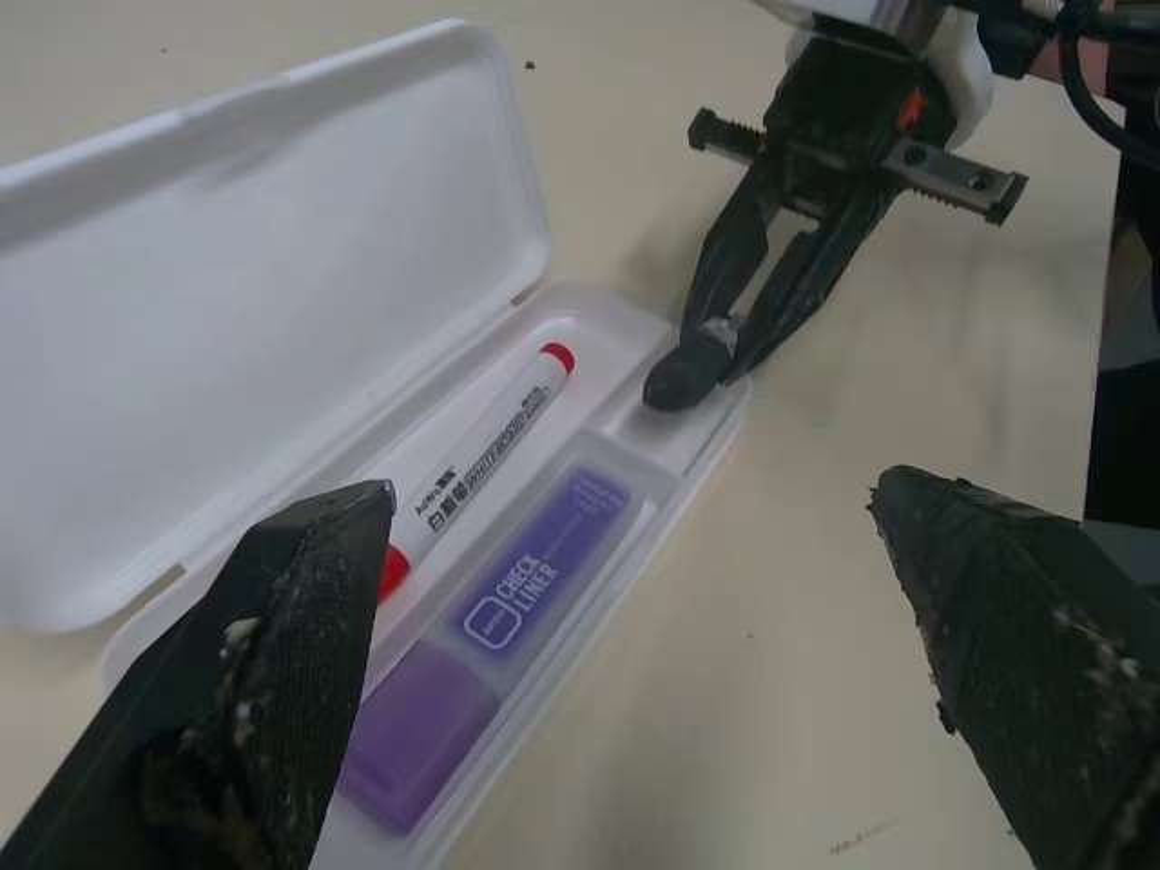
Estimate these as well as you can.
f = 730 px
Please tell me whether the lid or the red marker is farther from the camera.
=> the red marker
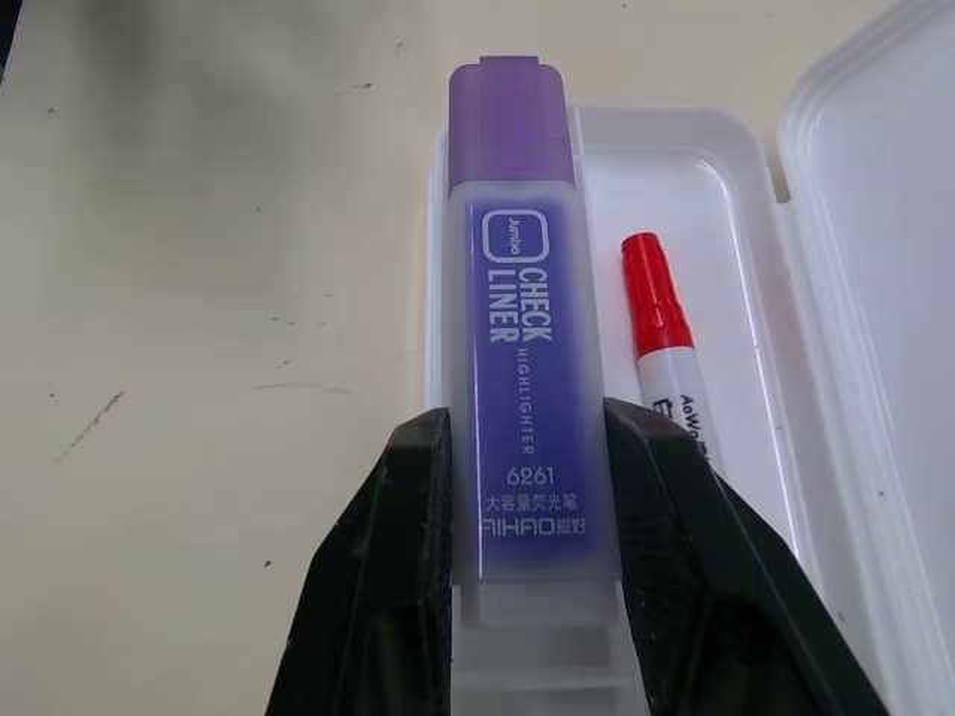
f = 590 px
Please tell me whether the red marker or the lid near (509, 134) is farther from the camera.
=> the red marker
